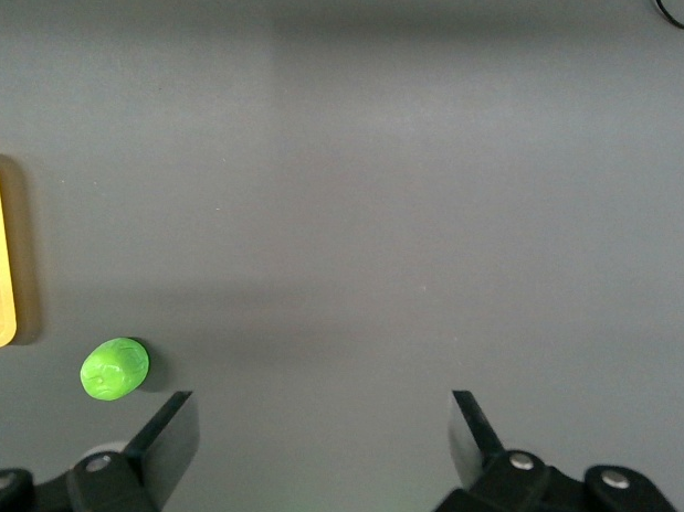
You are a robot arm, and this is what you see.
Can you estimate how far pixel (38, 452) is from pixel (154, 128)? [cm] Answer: 51.7 cm.
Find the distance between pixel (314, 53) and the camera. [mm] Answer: 519 mm.
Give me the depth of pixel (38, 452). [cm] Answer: 63.8 cm.
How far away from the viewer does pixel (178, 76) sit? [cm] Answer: 52.8 cm.
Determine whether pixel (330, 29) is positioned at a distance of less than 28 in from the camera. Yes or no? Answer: Yes.
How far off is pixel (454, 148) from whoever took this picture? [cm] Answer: 53.7 cm.
